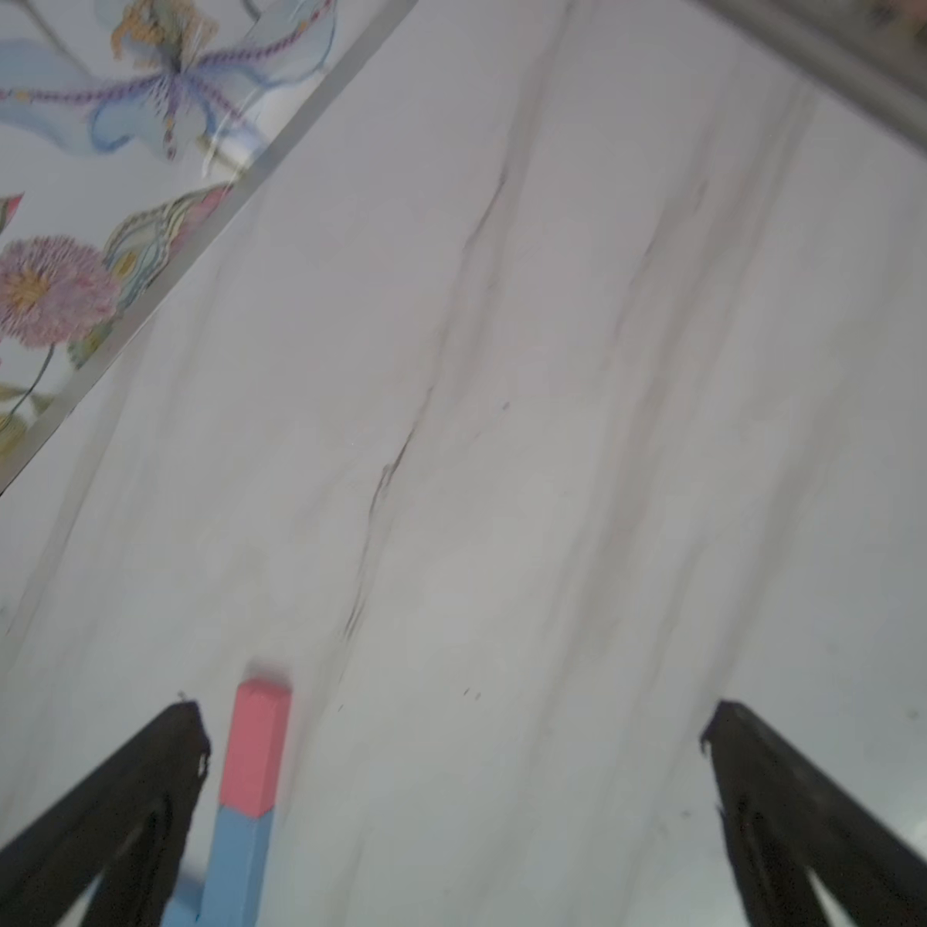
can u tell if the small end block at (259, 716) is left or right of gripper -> left
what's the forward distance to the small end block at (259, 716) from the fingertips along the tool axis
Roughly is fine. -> 0.14 meters
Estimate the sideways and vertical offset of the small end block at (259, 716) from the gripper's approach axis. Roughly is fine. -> 0.11 meters to the left, 0.17 meters down
